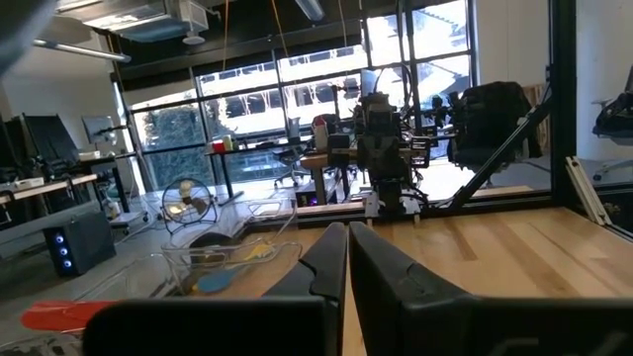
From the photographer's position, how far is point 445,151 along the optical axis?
9.931 feet

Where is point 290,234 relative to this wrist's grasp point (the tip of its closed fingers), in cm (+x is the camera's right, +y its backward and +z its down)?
(-7.8, -66.0, 11.0)

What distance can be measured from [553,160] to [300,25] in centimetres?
419.2

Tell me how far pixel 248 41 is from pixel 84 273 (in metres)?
3.384

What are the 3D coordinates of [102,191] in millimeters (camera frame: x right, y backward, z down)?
(-2739, -4024, 129)

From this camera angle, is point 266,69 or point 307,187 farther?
point 266,69

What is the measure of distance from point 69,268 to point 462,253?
345.2 centimetres

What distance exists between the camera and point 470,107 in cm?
254.5

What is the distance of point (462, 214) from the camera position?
2.367ft

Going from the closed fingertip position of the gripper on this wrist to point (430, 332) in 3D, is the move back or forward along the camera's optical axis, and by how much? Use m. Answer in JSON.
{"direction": "back", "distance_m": 0.064}

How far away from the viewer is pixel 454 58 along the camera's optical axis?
3831mm

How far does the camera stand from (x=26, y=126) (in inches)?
131.51

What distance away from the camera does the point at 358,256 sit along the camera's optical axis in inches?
3.33

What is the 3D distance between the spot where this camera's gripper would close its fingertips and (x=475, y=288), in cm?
41.9

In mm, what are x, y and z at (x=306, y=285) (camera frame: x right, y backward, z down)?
(-2, -63, 21)

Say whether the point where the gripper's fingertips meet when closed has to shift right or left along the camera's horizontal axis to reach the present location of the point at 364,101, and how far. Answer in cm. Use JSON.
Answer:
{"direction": "right", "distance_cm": 8.2}

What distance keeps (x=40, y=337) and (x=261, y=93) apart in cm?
438.2

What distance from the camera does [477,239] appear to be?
0.591 meters

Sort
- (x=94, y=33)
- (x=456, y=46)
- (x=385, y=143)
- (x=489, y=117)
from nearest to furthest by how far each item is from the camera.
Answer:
(x=385, y=143), (x=489, y=117), (x=456, y=46), (x=94, y=33)

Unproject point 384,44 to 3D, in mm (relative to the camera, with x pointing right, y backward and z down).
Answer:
(834, -4050, -1741)

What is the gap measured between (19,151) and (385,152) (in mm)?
4262

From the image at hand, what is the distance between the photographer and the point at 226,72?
4.538m

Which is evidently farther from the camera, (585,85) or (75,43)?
(75,43)

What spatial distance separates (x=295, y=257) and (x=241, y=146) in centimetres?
397.1

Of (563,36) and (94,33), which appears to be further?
(94,33)

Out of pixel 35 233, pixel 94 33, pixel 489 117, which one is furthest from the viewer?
pixel 94 33

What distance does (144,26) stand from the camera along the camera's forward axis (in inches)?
167.98
